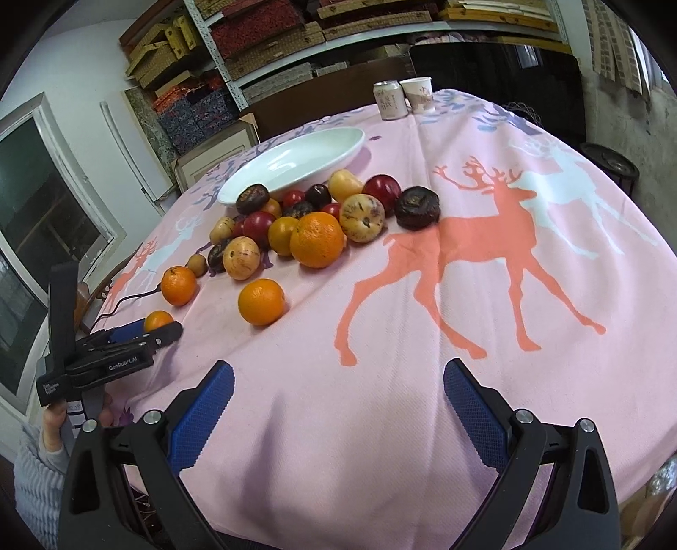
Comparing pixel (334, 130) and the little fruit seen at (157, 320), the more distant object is pixel (334, 130).
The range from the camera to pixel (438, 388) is 0.12 m.
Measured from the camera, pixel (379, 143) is 0.39 m away.
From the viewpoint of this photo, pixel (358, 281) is 0.19 m away.
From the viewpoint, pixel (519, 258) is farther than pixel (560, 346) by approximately 0.05 m.
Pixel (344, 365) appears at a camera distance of 0.15 m.
